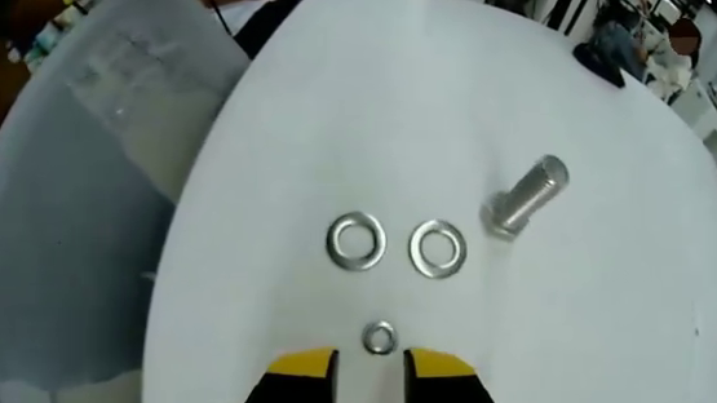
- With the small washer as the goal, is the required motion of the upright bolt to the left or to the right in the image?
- left
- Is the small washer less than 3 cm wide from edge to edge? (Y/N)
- Y
